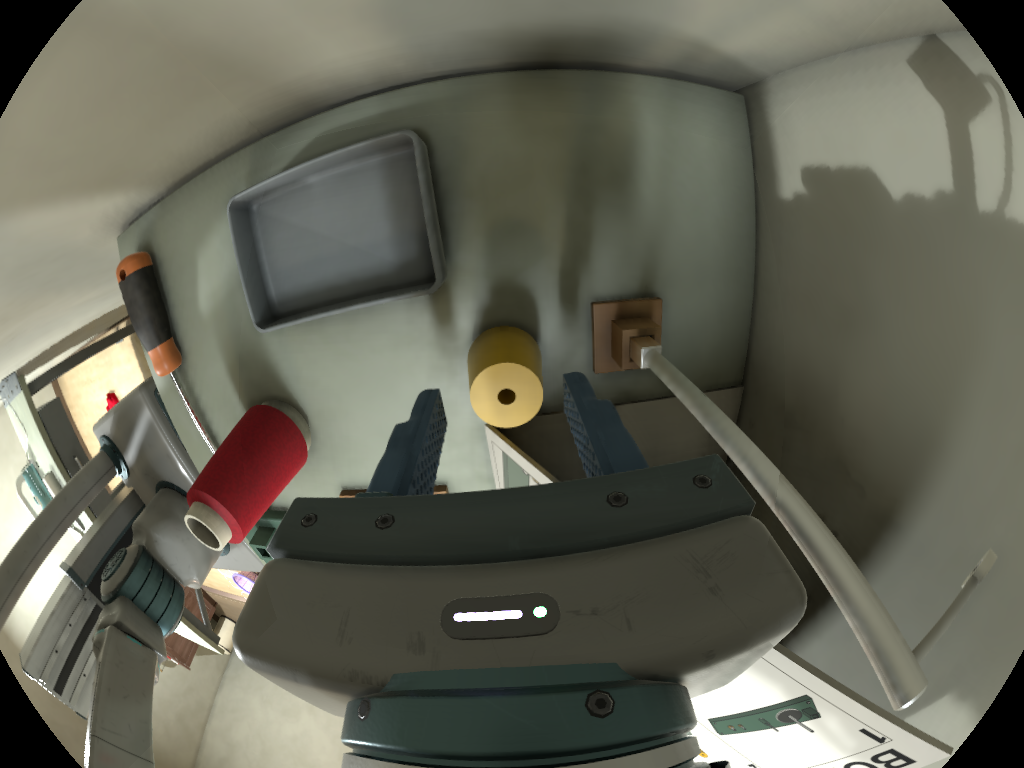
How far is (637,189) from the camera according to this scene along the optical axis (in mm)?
166

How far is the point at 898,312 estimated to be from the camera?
0.081 metres

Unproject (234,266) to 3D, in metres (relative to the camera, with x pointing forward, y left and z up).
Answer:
(0.169, 0.183, 0.078)

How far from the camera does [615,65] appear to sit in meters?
0.134

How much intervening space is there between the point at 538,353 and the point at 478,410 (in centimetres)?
4.9

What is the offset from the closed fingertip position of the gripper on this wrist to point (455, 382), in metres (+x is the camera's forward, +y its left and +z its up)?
(0.049, 0.031, 0.008)

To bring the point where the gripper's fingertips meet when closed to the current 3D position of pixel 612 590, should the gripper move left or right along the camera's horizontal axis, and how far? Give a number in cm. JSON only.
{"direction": "right", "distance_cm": 2.1}

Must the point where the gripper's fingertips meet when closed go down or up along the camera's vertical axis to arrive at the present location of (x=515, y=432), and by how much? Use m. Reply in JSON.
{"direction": "down", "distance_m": 0.025}

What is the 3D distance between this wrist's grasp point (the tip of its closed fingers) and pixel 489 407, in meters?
0.010

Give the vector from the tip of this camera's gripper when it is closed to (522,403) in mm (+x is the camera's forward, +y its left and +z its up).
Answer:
(6, -9, -2)

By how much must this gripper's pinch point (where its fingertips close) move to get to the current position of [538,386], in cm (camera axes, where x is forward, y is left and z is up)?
(0.2, -1.7, 0.6)

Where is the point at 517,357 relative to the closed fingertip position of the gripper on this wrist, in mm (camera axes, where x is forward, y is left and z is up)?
(3, -7, 20)

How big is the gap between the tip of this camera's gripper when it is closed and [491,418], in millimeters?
15

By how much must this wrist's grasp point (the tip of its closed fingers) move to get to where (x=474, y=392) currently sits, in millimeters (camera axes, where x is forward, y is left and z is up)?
(2, 14, 3)

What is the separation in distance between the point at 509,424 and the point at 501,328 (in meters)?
0.056

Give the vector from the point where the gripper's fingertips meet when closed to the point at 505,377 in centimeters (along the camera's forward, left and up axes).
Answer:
(-0.1, -0.1, 1.0)

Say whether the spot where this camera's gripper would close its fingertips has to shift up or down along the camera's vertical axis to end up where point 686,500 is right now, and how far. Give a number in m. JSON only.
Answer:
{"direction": "down", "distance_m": 0.017}

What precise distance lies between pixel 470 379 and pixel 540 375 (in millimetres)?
35

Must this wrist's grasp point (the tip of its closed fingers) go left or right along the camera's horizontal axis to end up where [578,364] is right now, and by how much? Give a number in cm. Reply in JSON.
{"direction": "right", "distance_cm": 4.5}

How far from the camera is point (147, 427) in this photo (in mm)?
281
